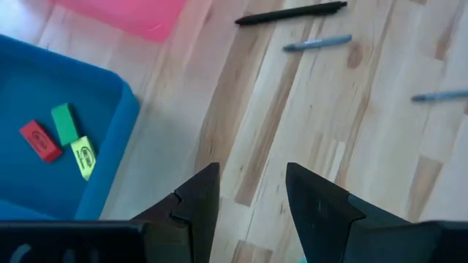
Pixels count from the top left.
Input: Up or down from the gripper's aim in the wrist cam: how far to the blue bin at (44, 87)? Use millimetres.
Output: 12 up
Input: My fingers vs the blue bin at (44, 87): how far apart, left to right? Use millimetres.
Output: 242 left
Input: What's the approach distance from the fingertips to the blue bin at (44, 87)? Use millimetres. Just the number.
Output: 187
